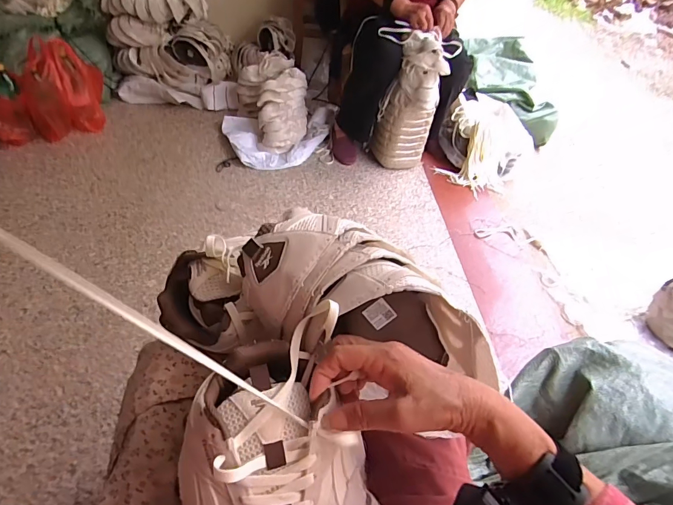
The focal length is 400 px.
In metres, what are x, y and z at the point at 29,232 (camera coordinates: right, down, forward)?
(-0.862, -0.055, 1.119)

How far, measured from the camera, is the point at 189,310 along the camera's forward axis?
17.67 inches

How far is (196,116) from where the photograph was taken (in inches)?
65.44

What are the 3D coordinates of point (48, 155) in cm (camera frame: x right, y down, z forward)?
(-98.4, -33.1, 136.1)

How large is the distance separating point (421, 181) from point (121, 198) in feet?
3.389

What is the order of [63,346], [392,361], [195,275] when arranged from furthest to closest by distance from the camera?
[63,346] → [195,275] → [392,361]

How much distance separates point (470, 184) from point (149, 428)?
1386mm

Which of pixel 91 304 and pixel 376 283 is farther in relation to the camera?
pixel 91 304

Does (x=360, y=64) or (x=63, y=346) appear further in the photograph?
(x=360, y=64)

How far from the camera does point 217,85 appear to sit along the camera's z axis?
5.737 feet

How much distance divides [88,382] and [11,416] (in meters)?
0.134

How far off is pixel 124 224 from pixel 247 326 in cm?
92.7

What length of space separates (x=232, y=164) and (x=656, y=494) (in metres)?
1.405

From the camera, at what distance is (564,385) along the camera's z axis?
80.2cm

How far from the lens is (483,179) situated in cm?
153.4

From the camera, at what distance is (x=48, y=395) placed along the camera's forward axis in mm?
819

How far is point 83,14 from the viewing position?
1535 millimetres

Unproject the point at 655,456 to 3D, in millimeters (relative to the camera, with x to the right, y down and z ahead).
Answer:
(538, 345, 673)

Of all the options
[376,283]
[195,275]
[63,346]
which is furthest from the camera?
[63,346]

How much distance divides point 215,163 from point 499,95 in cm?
123.8

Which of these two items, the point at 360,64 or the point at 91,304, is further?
the point at 360,64

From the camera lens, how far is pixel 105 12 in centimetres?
155.4

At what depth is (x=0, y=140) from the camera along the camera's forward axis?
1340 millimetres
